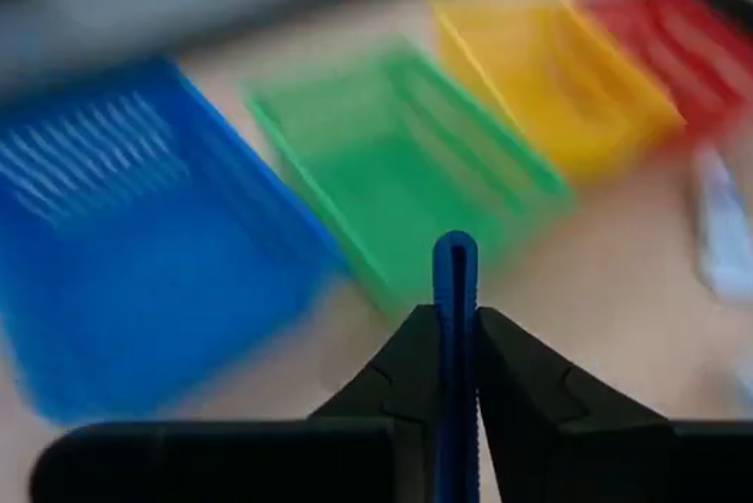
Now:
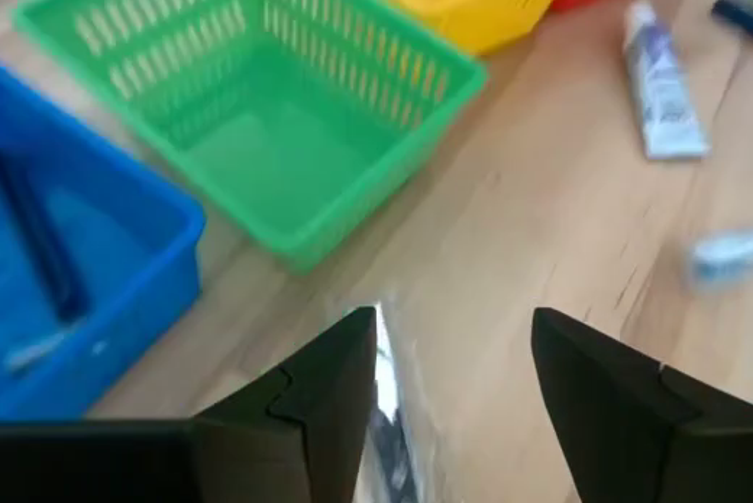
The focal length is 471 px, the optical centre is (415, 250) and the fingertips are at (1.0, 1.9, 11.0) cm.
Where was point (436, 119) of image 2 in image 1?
[524, 218]
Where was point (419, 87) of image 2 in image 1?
[517, 193]
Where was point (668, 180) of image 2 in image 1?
[725, 316]
